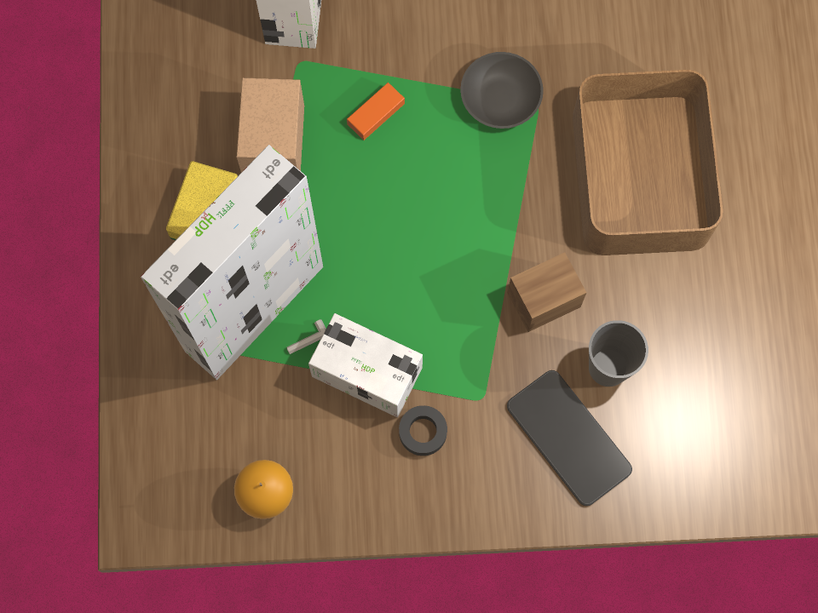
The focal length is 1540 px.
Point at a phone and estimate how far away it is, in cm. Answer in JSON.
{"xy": [569, 438], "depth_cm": 179.8}
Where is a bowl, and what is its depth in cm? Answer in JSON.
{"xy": [502, 89], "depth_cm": 191.9}
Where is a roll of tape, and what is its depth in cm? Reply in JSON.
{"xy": [430, 416], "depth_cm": 179.4}
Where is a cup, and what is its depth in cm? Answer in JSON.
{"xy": [616, 352], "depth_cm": 183.0}
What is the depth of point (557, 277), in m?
1.79
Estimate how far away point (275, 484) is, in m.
1.73
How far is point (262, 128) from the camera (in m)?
1.82
